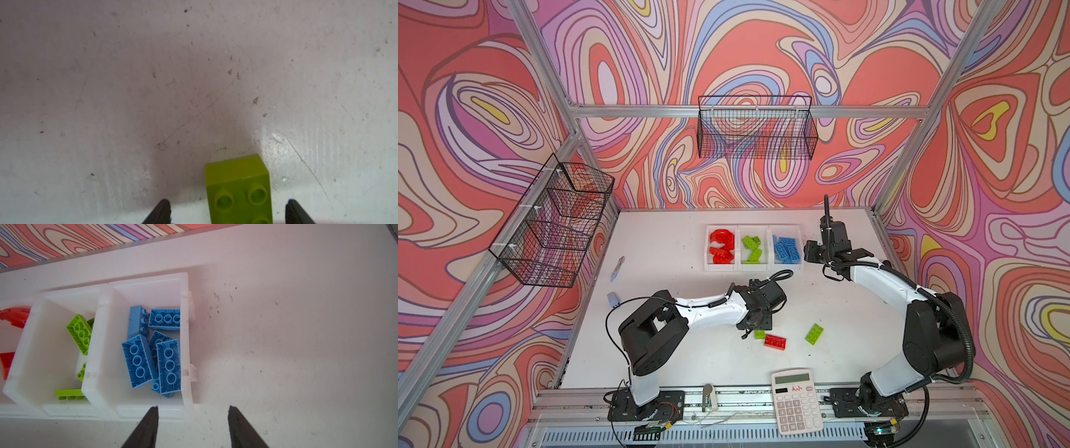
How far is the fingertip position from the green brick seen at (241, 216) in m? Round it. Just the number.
0.01
